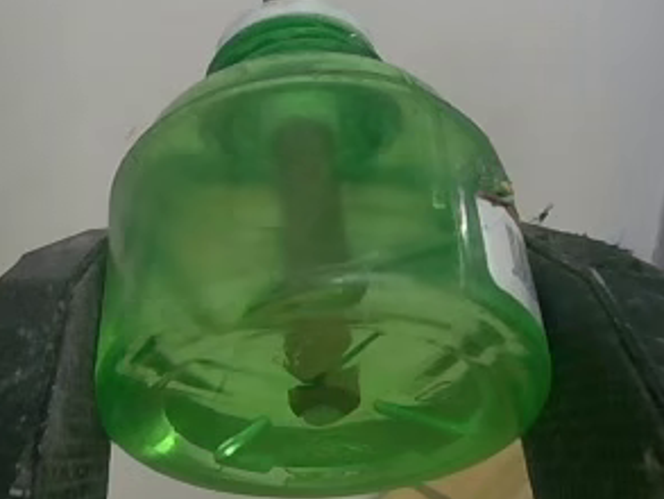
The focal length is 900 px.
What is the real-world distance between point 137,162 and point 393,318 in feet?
0.097

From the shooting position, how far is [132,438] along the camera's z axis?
83 millimetres

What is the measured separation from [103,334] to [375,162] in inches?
1.14

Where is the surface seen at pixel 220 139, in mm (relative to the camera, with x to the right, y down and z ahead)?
(-10, -10, 81)

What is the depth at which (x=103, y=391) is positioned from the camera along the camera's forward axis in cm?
7.9

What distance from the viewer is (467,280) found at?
2.94 inches

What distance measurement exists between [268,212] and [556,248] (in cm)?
2.8

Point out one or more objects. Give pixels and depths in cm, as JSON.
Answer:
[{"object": "bottle", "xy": [311, 330], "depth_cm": 7.4}]

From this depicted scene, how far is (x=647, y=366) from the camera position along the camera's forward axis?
0.071 meters

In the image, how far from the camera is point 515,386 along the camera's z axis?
0.271ft

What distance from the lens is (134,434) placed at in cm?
8.3

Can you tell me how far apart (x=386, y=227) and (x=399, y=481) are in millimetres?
29

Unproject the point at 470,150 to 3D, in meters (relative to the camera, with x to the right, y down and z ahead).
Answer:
(0.013, -0.009, 0.085)

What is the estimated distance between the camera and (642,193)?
0.686m

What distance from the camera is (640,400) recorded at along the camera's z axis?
0.069 m
